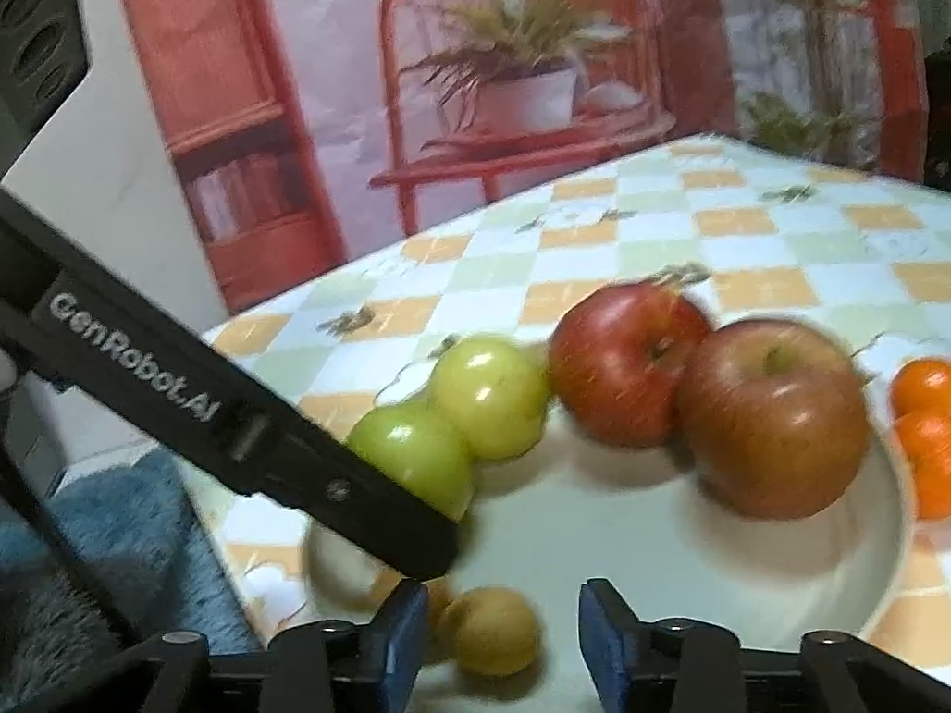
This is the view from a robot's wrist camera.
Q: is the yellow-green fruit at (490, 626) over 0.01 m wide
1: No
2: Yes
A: 2
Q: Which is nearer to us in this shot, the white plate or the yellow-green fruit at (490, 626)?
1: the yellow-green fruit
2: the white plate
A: 1
